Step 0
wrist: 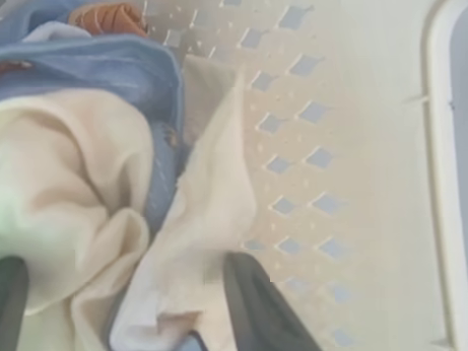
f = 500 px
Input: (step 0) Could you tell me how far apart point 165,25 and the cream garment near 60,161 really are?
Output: Roughly 82 mm in a straight line.
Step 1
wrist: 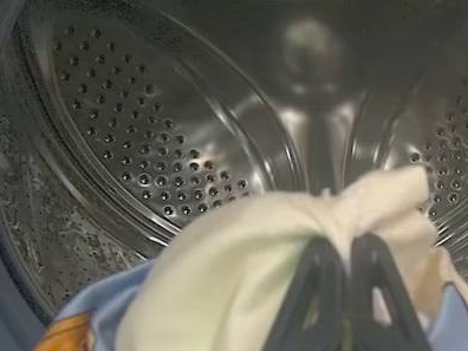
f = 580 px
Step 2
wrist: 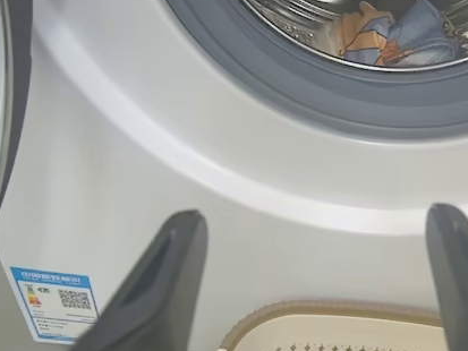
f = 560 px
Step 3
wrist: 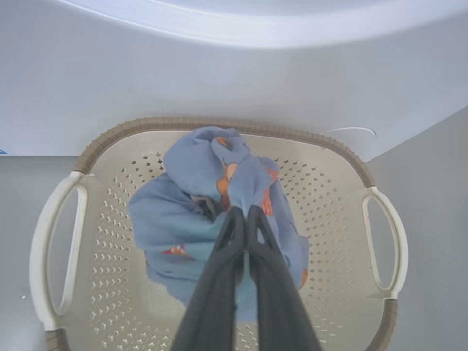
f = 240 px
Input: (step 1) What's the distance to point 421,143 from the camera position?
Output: Somewhere near 478 mm.
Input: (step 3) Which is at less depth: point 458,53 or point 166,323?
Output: That's point 458,53.
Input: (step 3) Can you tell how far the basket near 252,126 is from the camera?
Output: Roughly 245 mm from the viewpoint.
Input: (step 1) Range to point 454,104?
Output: Approximately 458 mm.
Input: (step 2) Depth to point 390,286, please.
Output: Point 390,286 sits about 457 mm away.
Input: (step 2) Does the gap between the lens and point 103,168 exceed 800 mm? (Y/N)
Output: N.
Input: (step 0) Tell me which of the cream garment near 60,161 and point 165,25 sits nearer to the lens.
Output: The cream garment near 60,161 is closer.
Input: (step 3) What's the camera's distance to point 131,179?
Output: It's 258 mm away.
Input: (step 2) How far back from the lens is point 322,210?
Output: I'd say 423 mm.
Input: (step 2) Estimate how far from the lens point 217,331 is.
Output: Looks like 524 mm.
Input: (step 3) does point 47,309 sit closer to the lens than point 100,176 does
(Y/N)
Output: Y.
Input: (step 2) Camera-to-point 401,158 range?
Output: Maybe 390 mm.
